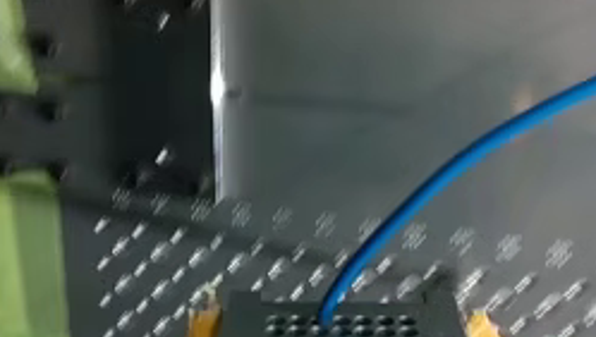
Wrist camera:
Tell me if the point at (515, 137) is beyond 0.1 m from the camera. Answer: yep
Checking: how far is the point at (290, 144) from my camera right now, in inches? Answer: It's roughly 12.4 in from the lens.
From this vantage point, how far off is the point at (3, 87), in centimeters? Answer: I'd estimate 34.9 cm.
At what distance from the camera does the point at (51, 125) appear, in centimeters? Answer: Around 34.7 cm.
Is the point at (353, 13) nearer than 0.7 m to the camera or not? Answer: yep
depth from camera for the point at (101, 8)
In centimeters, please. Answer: It's 32.4 cm away.
